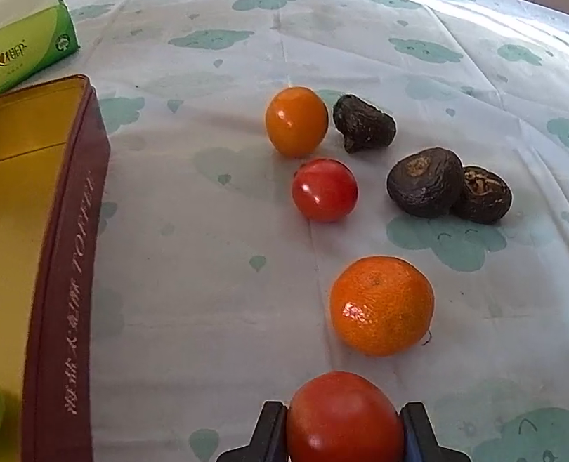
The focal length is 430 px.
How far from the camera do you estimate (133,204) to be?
22.2cm

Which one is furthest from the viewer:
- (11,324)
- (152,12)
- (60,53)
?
(152,12)

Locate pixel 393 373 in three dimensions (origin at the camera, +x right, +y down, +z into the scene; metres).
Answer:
(0.044, 0.058, 0.165)

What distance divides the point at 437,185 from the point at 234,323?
0.12 m

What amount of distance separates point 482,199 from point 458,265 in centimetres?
3.9

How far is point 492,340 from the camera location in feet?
0.57

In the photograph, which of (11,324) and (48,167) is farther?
(48,167)

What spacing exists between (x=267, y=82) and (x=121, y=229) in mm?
152

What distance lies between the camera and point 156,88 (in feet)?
0.96

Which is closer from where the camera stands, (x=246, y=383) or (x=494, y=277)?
(x=246, y=383)

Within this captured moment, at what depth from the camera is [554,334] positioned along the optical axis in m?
0.18

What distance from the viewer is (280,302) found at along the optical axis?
0.606 ft

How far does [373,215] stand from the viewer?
8.62 inches

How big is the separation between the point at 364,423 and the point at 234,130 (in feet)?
0.67

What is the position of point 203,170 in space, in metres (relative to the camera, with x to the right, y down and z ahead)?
(-0.045, -0.034, 0.238)

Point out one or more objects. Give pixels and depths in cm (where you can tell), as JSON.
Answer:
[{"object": "gold tin", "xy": [64, 277], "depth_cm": 15.4}, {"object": "small orange fruit", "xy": [297, 121], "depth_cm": 22.3}, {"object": "orange tangerine", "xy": [381, 305], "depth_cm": 15.2}, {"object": "smaller red tomato", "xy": [325, 189], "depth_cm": 19.9}, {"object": "green tissue pack", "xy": [1, 56]}]

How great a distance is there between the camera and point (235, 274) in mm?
194

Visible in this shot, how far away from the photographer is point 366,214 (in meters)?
0.22
